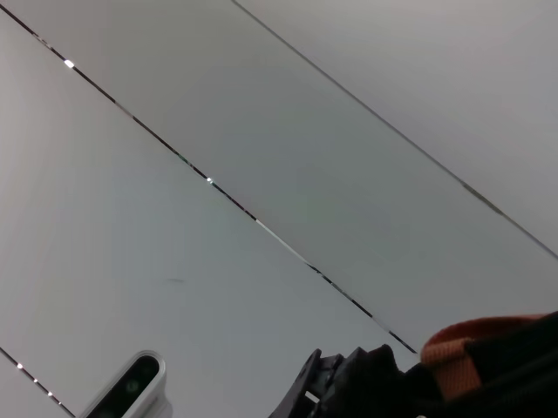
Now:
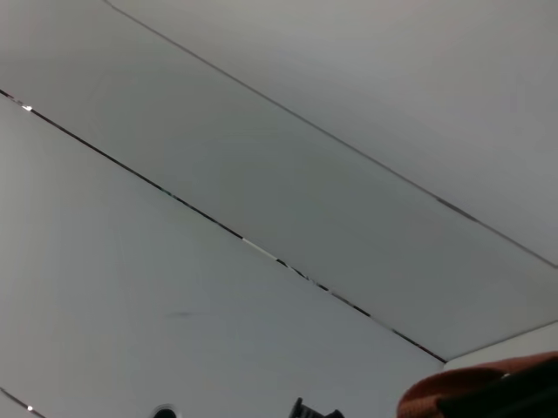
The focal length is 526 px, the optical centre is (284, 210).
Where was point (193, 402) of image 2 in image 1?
[175, 373]
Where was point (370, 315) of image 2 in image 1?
[372, 316]
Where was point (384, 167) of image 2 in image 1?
[416, 145]
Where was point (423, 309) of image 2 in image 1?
[429, 313]
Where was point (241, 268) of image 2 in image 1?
[246, 245]
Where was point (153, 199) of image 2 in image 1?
[166, 161]
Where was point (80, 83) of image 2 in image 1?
[110, 24]
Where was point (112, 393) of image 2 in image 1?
[93, 350]
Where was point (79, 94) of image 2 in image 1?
[107, 37]
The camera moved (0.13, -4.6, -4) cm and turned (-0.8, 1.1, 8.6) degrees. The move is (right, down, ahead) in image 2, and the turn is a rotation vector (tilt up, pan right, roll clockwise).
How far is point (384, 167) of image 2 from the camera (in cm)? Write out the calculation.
In image 1: (416, 145)
Lens distortion: small
Without the rotation = (416, 145) rotated by (0.8, -1.1, -8.6) degrees = (394, 120)
Disparity in y = 120 - 167 = -47 px
Pixels from centre = 120 - 210 = -90 px
Depth = (focal length * move down - pixels from centre * move ahead) / disparity = (526 * (-4.6) - (-90) * (-4)) / (-47) = (-2419.6 - 360) / (-47) = -2779.6 / (-47) = 59.1 cm
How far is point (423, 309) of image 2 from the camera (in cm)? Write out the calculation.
In image 1: (429, 313)
Lens distortion: small
Without the rotation = (429, 313) rotated by (0.8, -1.1, -8.6) degrees = (431, 283)
Disparity in y = 283 - 309 = -26 px
Pixels from centre = 283 - 210 = 73 px
Depth = (focal length * move down - pixels from centre * move ahead) / disparity = (526 * (-4.6) - 73 * (-4)) / (-26) = (-2419.6 - (-292)) / (-26) = -2127.6 / (-26) = 81.8 cm
